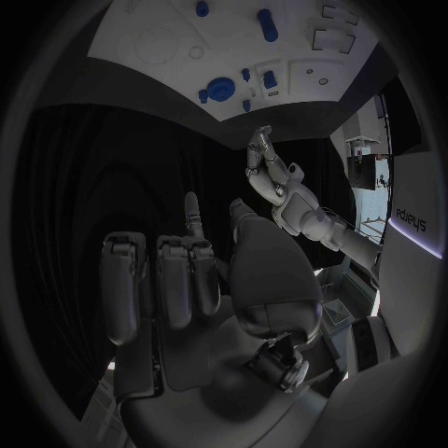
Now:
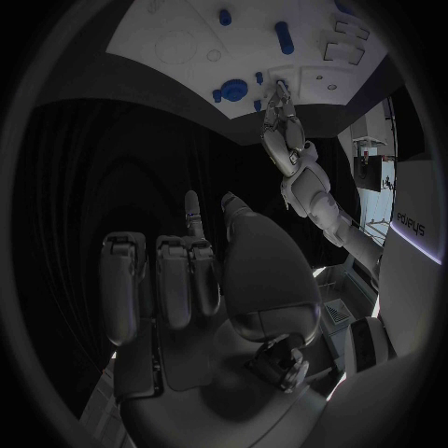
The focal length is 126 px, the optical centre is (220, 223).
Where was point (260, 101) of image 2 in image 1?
[249, 100]
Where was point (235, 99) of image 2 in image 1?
[222, 99]
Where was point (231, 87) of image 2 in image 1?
[217, 86]
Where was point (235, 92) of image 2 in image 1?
[222, 91]
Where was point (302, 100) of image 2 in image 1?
[293, 97]
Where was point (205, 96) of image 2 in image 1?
[191, 97]
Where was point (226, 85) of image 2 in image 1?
[212, 84]
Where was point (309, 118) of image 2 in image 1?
[300, 118]
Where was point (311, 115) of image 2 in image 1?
[302, 114]
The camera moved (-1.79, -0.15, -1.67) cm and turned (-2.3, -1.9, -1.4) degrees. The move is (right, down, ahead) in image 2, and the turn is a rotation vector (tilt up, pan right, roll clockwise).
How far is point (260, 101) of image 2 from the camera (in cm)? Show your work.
Same point in image 1: (249, 100)
Lens distortion: too large to triangulate
Depth by eye: about 27.6 cm
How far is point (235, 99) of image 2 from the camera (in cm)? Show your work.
Same point in image 1: (222, 99)
Lens distortion: small
With the camera's turn undone = (222, 99) rotated by (2.3, 1.9, 1.4) degrees = (230, 89)
Disparity in y = 89 - 99 = -10 px
Pixels from centre = 89 - 223 = -134 px
Depth = (focal length * move down - pixels from centre * move ahead) / disparity = (126 * (-0.15) - (-134) * (-1.67)) / (-10) = (-18.9 - 223.78) / (-10) = -242.68 / (-10) = 24.3 cm
